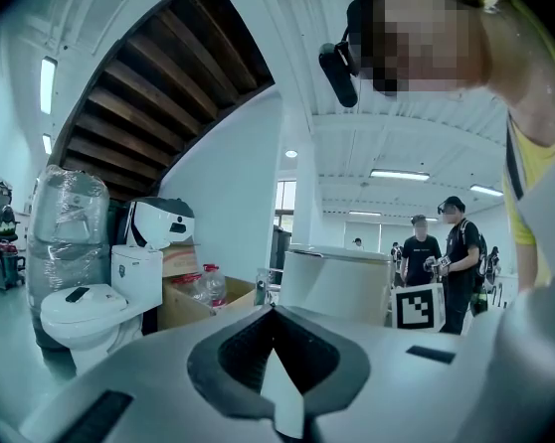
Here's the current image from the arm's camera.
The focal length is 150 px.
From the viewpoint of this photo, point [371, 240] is 492 cm away.
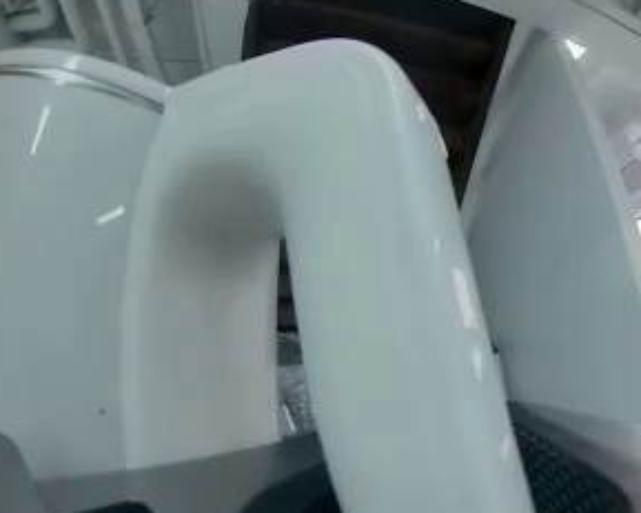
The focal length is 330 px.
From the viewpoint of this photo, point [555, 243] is 109 cm away.
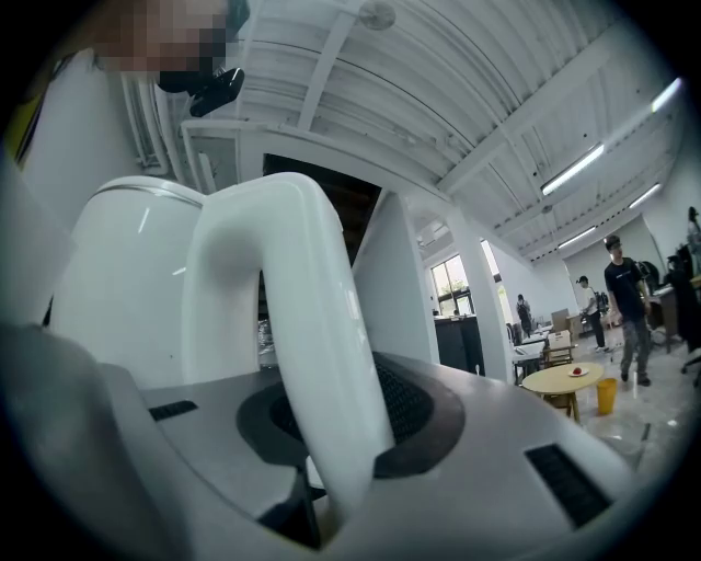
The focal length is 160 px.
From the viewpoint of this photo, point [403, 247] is 155 cm away.
